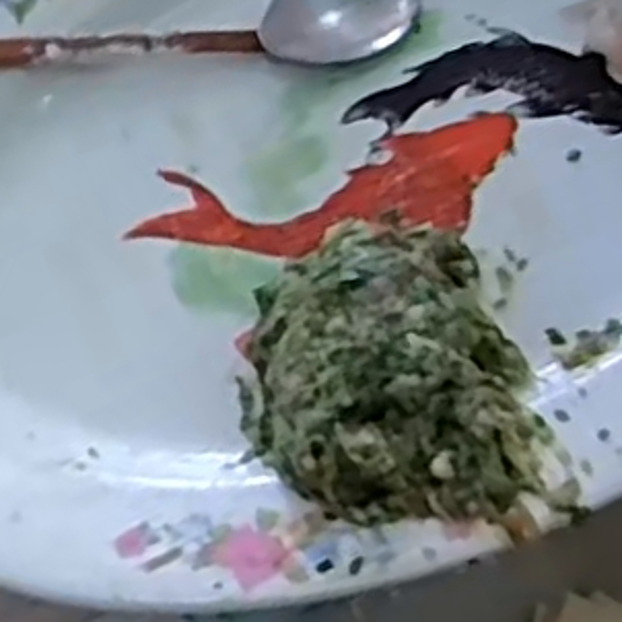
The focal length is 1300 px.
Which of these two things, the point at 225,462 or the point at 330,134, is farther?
the point at 330,134

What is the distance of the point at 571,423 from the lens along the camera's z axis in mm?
332

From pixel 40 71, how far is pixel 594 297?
0.590 ft

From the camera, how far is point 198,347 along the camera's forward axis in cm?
36.5

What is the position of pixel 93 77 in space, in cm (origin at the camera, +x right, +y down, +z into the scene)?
(-6.7, -7.3, 40.2)

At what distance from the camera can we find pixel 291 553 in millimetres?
317

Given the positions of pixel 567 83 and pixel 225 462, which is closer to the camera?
pixel 225 462

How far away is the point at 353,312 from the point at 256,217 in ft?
0.215

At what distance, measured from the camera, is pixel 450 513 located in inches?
12.56

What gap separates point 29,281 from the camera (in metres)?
0.371

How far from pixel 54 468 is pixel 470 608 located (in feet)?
0.486

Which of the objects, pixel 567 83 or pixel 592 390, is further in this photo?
pixel 567 83

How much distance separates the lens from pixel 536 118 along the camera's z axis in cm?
40.1

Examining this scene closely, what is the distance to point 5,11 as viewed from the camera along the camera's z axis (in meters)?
0.401

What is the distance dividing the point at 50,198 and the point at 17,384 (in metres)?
0.060

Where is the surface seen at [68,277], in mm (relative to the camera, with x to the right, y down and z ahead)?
(-68, -10, 374)

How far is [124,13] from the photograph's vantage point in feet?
1.342

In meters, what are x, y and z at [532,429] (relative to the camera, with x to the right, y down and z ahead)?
(0.057, 0.030, 0.333)

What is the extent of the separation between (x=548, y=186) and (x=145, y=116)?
0.126 meters

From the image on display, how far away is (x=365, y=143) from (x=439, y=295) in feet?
0.259

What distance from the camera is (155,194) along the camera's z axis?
390mm
